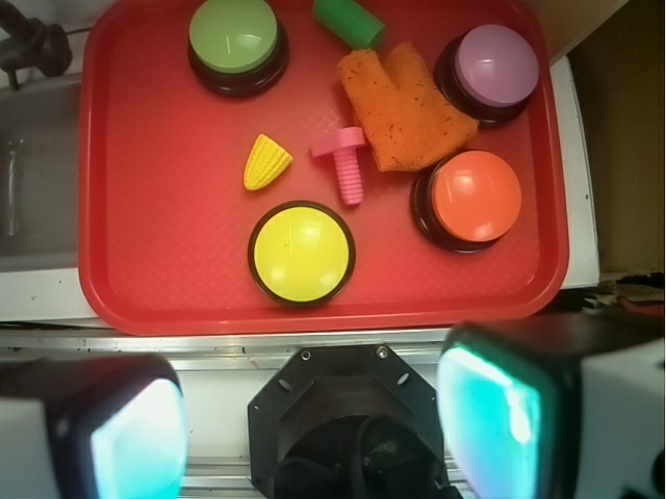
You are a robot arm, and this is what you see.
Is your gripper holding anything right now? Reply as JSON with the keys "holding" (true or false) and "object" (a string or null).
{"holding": false, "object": null}
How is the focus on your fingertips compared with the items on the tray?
Fingertips blurry, tray items sharper.
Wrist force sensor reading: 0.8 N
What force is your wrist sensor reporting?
The wrist sensor is reporting 0.8 N.
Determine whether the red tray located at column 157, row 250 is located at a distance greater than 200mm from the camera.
yes
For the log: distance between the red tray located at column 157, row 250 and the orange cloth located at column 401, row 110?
249mm
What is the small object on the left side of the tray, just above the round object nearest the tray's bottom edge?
It is a small yellow toy ear of corn.
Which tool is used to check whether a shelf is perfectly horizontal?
A spirit level.
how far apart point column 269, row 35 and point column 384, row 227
197mm
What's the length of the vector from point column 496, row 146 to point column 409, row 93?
109mm
